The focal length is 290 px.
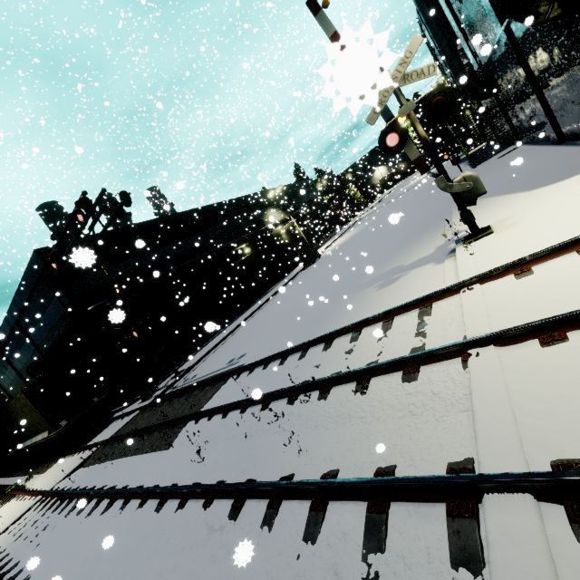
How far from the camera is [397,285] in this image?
30.0 ft

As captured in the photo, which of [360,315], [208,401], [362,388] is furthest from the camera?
[208,401]

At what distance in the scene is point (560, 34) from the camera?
8117 mm

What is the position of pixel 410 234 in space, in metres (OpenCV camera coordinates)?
(6.16, -2.84, 14.77)

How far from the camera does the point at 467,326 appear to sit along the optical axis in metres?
4.52

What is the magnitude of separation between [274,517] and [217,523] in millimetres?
1139

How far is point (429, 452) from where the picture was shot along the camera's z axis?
309cm

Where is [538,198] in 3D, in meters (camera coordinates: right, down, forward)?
(6.65, -2.46, 7.76)

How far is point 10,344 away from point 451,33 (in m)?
41.8

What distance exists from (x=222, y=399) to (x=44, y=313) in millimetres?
19633

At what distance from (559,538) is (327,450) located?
2581mm

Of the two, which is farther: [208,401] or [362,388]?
[208,401]

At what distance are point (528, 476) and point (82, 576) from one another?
6977mm

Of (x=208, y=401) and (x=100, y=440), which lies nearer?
(x=208, y=401)

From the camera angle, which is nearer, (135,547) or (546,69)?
(135,547)

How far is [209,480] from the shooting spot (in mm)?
5203

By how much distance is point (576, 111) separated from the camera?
952 cm

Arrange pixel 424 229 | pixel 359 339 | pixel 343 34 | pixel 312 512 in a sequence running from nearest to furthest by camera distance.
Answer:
pixel 343 34, pixel 312 512, pixel 359 339, pixel 424 229

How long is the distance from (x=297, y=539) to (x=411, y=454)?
1541 mm

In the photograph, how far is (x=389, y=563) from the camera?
7.91 feet

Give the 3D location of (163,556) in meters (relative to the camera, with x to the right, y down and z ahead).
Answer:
(-1.83, 3.86, 4.19)

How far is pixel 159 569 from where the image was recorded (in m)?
4.01

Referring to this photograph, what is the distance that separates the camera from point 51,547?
6758 mm
